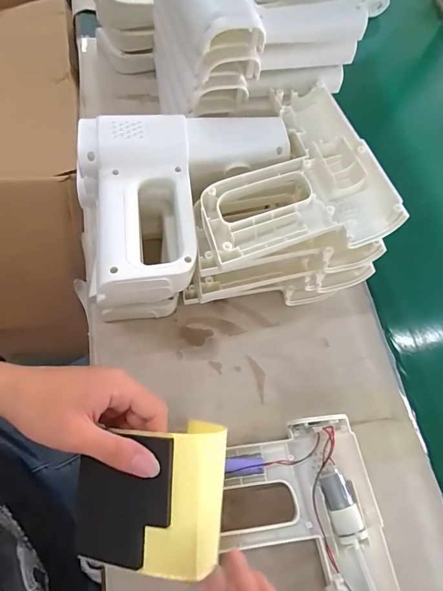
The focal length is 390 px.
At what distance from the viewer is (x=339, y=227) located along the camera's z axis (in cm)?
35.3

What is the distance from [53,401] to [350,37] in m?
0.452

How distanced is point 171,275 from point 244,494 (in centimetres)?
23.2

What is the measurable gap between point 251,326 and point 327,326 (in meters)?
0.092

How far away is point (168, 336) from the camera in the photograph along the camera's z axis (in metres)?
0.439

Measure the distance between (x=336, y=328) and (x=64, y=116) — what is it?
21.54 inches

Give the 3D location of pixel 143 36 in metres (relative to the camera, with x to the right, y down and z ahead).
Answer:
(-0.114, -0.378, 0.564)

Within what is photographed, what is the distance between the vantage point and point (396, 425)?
430mm

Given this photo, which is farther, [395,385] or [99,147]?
[395,385]

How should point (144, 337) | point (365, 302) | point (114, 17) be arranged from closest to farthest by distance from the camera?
point (144, 337), point (365, 302), point (114, 17)

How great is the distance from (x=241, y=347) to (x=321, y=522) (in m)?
0.189

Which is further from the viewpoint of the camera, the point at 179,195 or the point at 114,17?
the point at 114,17

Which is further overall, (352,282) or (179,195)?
(352,282)

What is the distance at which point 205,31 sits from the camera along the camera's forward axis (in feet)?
1.177

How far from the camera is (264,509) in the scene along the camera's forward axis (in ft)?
1.253

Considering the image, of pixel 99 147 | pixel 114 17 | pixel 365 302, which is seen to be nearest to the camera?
pixel 99 147

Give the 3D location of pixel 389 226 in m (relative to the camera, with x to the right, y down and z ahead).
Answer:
(0.159, -0.065, 0.366)

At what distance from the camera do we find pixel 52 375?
0.976 feet

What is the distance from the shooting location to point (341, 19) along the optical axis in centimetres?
39.6

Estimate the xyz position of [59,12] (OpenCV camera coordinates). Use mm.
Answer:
(-288, -500, 684)

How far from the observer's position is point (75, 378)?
294 mm

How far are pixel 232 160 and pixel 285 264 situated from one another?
11.8 centimetres

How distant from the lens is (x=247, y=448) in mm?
381
